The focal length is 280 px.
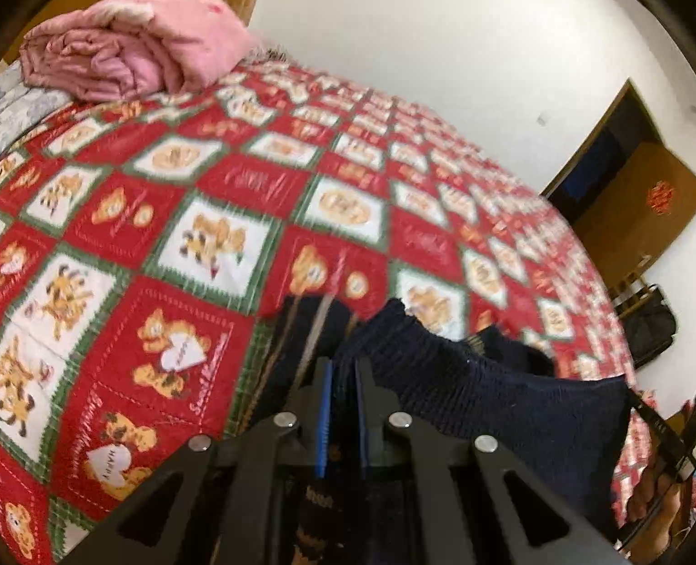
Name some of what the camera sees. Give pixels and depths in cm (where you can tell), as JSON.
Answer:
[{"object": "folded pink blanket", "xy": [137, 45]}, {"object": "small dark navy knitted garment", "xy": [465, 376], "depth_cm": 13.9}]

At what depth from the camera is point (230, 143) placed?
27.7 cm

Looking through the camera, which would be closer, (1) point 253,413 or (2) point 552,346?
(1) point 253,413

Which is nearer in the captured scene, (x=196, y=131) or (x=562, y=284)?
(x=196, y=131)

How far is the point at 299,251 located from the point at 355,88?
2.875ft

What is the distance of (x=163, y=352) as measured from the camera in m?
0.135

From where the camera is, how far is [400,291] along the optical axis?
0.237 m

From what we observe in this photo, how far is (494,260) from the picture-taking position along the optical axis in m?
0.376

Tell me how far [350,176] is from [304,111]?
236 mm

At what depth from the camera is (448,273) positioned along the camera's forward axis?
11.05 inches

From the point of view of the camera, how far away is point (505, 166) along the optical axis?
1.767 metres

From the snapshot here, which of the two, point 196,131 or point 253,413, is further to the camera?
point 196,131

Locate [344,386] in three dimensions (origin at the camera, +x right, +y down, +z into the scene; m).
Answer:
(-0.002, 0.047, 0.119)

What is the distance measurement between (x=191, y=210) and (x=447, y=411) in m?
0.235

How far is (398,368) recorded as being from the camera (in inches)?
5.27

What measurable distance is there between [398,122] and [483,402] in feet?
2.391

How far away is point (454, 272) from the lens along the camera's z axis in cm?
28.8

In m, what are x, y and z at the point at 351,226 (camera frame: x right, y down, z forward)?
(0.003, -0.053, 0.260)
